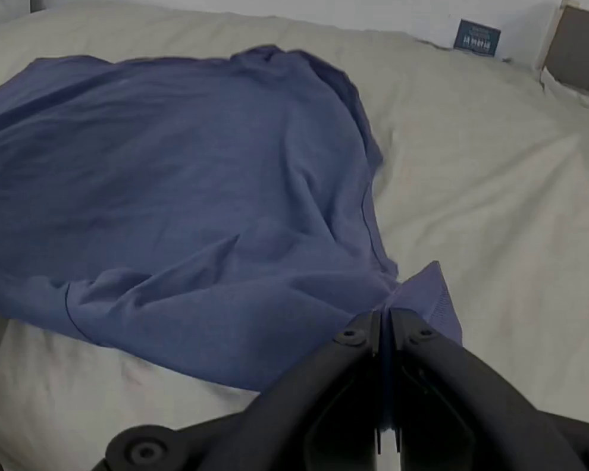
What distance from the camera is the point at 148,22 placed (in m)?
0.761

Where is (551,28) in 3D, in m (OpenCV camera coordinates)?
(0.910, -0.742, 0.808)

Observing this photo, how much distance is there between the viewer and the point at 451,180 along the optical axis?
0.344m

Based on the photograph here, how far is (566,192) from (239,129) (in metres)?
0.420

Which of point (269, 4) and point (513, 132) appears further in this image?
point (269, 4)

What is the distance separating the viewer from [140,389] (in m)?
0.182

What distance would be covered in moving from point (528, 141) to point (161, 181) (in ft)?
1.677

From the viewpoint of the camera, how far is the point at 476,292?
0.237m

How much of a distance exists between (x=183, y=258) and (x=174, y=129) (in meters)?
0.180

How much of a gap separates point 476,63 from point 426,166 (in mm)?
714

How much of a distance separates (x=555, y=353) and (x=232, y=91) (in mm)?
465

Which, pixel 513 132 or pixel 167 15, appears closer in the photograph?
pixel 513 132

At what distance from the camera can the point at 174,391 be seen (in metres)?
0.185

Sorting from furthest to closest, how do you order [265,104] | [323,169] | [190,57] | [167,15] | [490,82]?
[167,15]
[490,82]
[190,57]
[265,104]
[323,169]

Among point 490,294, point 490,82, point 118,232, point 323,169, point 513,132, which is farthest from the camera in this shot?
point 490,82

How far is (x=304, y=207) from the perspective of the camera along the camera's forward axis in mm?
284

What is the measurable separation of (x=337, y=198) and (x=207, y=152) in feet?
0.480

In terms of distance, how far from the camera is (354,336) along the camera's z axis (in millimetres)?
93

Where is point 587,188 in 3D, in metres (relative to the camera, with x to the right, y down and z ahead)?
(0.404, -0.049, 0.345)

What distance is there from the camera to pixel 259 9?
1023 mm

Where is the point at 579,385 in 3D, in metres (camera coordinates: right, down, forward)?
(0.191, 0.125, 0.173)

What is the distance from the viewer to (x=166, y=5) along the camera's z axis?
104.1 centimetres

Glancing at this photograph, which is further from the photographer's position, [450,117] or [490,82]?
[490,82]
